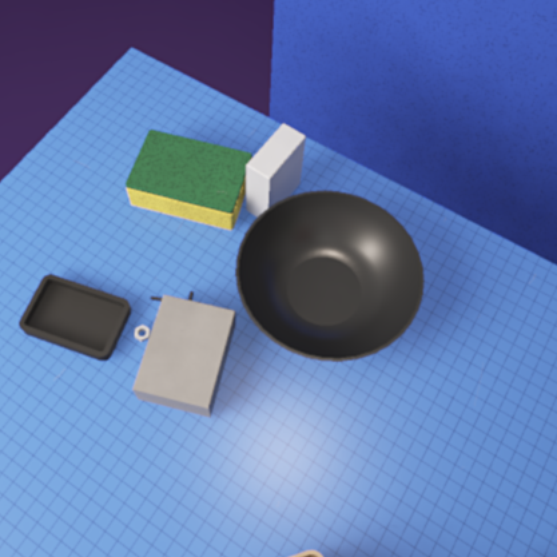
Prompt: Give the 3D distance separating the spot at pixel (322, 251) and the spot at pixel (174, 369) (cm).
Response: 19

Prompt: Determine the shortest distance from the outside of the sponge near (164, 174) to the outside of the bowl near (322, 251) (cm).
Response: 3

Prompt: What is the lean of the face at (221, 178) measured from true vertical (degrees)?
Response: 90

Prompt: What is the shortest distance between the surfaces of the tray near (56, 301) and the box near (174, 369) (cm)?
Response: 3

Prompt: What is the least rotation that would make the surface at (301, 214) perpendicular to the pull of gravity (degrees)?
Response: 56

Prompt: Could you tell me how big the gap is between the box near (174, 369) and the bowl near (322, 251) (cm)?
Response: 1

